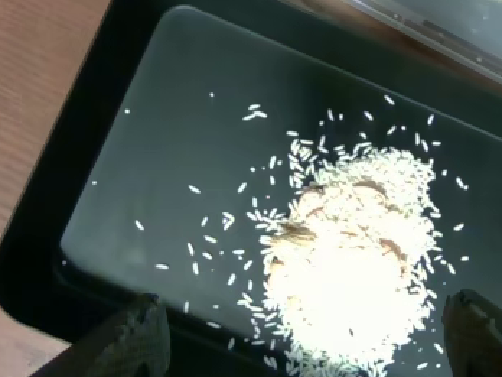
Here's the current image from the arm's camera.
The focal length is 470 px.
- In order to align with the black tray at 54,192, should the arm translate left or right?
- left
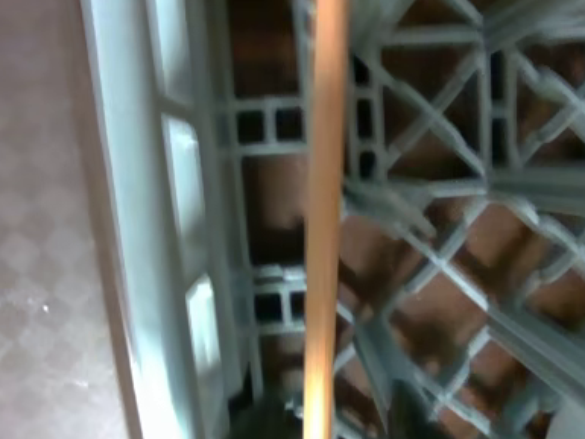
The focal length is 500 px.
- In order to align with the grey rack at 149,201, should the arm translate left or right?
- left
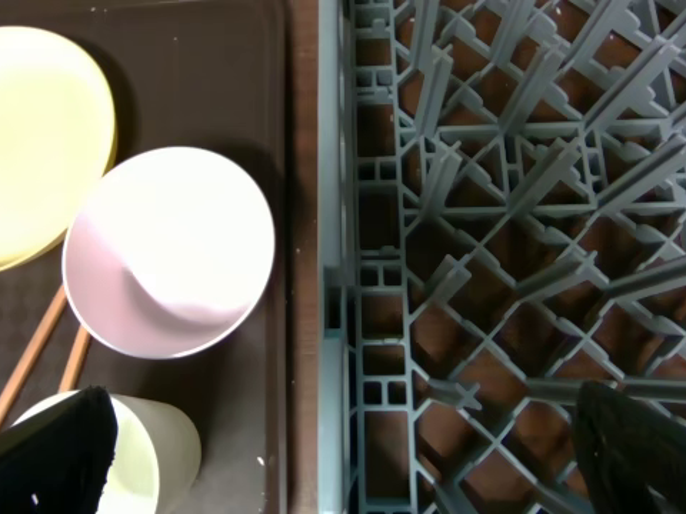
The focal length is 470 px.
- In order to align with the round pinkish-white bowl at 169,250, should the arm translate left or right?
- left
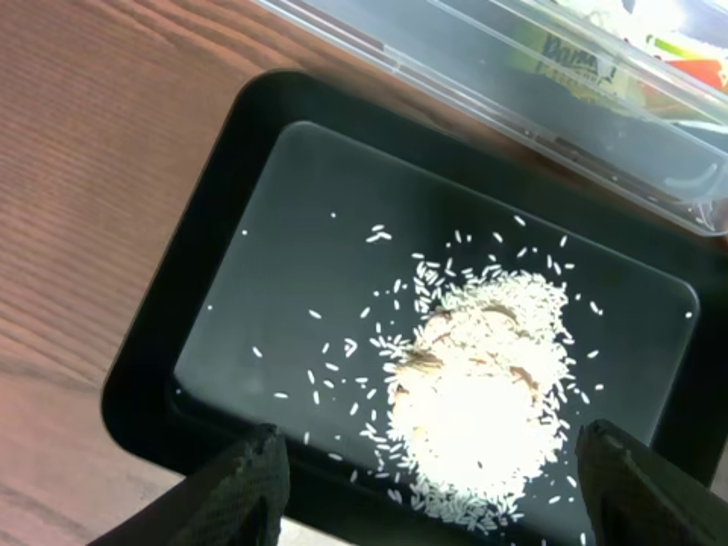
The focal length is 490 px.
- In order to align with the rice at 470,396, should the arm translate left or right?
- right
